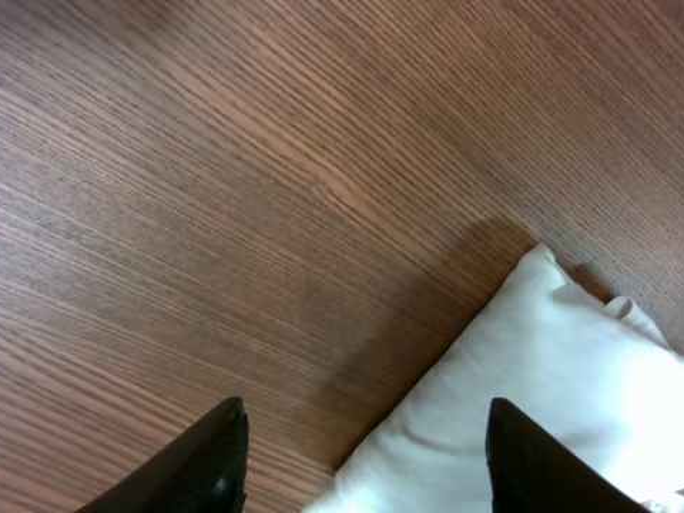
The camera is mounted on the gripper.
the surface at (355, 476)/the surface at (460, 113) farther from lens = surface at (355, 476)
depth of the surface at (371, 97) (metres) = 0.174
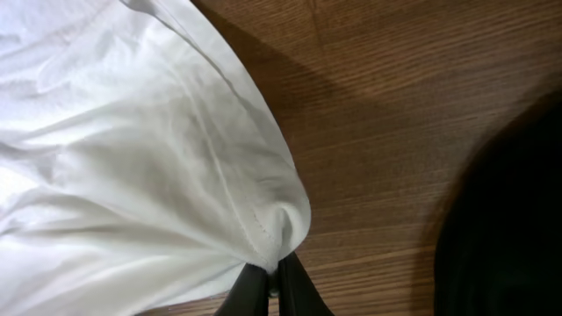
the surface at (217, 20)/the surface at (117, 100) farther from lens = surface at (217, 20)
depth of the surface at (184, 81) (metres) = 0.172
